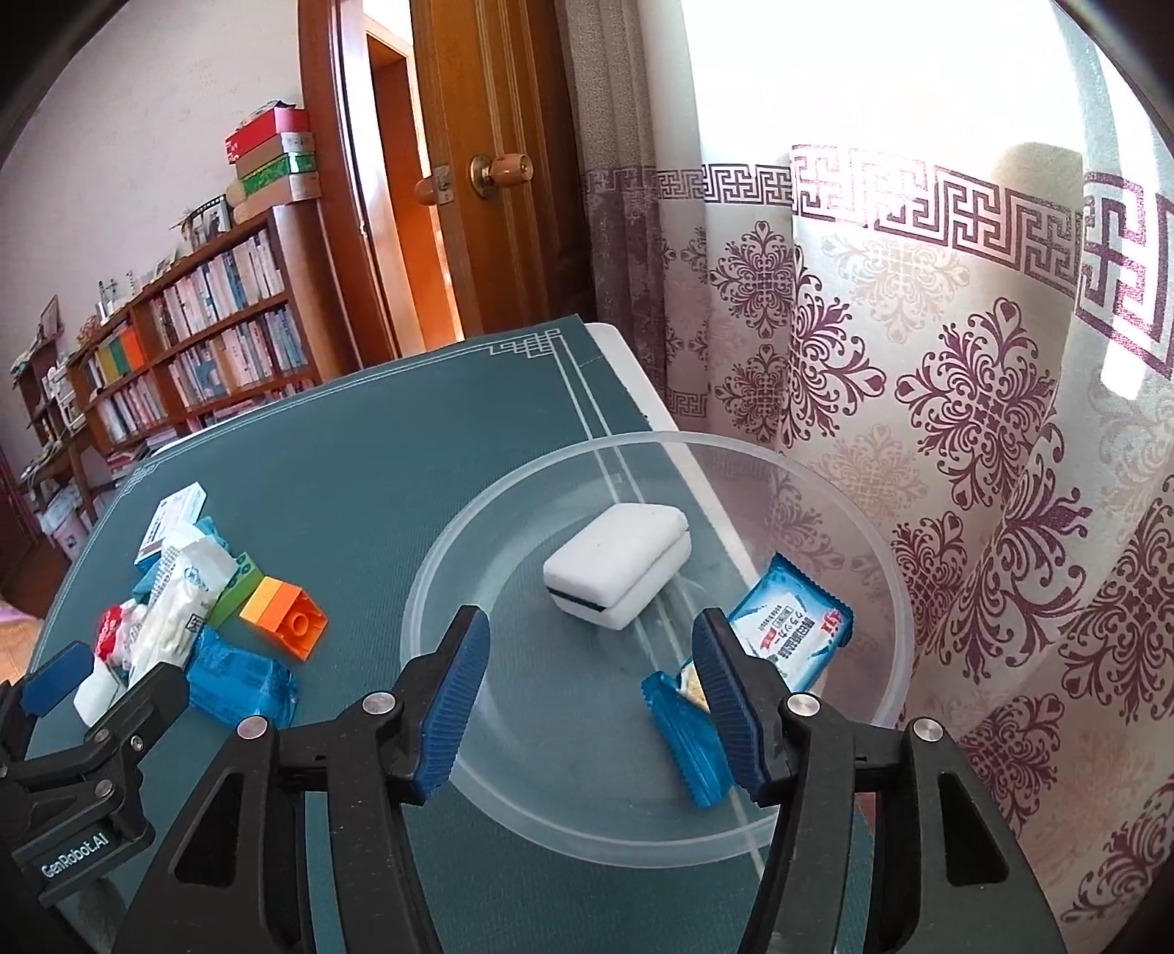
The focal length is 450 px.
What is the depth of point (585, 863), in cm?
12.7
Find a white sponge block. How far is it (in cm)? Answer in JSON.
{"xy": [621, 566], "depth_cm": 18.6}
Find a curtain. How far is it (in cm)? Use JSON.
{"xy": [954, 353], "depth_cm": 20.0}
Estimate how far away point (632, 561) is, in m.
0.189
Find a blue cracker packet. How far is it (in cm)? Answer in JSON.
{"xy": [789, 635], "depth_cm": 16.6}
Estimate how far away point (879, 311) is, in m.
0.208
